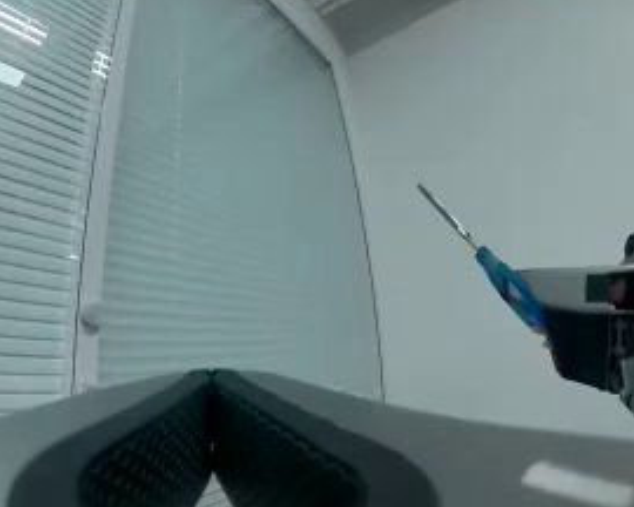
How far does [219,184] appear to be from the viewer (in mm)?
727

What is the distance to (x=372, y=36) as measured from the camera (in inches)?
73.30

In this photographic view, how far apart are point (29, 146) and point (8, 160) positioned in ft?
0.132

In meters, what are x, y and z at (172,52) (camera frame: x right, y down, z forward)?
(-0.306, -0.449, 0.662)

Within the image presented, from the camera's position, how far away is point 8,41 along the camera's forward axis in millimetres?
334

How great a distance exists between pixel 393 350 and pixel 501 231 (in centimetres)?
60.3

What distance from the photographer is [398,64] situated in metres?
1.741

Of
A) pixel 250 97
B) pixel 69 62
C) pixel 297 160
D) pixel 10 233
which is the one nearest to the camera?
pixel 10 233

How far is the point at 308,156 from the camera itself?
1.140 metres

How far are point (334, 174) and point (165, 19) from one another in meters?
0.796

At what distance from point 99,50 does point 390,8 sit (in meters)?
1.945

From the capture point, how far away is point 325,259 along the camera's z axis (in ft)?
3.577

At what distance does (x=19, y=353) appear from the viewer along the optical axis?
0.332 m

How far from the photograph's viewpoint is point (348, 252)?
1.257 m

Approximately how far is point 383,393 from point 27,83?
4.519ft

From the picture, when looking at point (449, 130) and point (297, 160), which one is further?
point (449, 130)

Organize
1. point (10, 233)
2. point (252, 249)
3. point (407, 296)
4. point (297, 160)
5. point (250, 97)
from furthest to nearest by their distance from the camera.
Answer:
1. point (407, 296)
2. point (297, 160)
3. point (250, 97)
4. point (252, 249)
5. point (10, 233)

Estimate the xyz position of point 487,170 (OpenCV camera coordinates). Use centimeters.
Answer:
(70.5, -32.0, 142.7)

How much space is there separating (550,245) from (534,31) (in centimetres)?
100.7

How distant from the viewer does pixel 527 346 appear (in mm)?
1226

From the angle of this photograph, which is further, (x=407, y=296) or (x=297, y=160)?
(x=407, y=296)

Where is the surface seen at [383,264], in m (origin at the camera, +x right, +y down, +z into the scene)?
(0.268, 0.044, 1.462)

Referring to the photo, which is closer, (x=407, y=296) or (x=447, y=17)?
(x=407, y=296)
